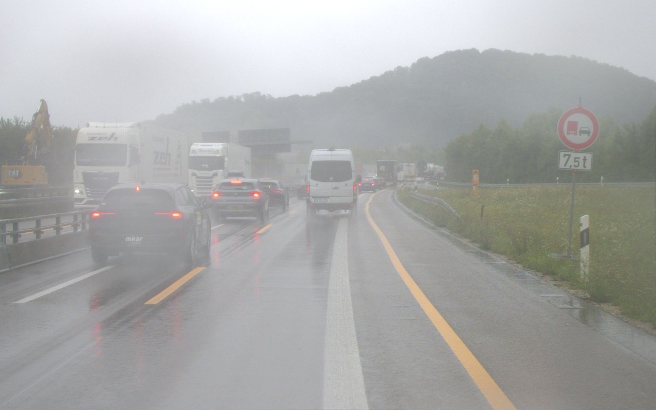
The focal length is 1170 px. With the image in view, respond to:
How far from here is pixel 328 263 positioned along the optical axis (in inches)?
1739

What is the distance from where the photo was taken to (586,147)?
20331 millimetres

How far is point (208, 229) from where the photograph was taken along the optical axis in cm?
1935

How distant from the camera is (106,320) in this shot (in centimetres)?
1918

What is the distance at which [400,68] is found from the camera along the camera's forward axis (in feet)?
68.0

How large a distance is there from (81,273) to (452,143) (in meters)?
7.10

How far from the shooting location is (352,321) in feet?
41.7

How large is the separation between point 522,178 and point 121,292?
7.19 metres

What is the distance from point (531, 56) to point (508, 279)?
390cm

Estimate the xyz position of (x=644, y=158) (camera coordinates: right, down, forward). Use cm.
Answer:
(549, -72, 2014)

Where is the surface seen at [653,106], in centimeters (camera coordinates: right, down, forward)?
(561, -161, 2008)

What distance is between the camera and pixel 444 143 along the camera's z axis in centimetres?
2056

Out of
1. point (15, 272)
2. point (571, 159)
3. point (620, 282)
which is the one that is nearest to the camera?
point (620, 282)

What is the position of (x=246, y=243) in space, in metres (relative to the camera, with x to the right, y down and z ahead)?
(-2.66, 1.41, 39.10)

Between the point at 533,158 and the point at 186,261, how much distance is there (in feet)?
20.7

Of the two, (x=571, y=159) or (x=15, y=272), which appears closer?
(x=15, y=272)

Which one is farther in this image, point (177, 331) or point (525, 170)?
point (525, 170)

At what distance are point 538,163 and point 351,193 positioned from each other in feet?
78.1

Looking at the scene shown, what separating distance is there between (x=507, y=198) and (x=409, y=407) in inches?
512

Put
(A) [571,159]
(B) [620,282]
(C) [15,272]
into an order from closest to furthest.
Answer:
(B) [620,282]
(C) [15,272]
(A) [571,159]

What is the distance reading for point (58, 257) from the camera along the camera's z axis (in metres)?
19.2

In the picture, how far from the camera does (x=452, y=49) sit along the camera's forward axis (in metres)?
20.5
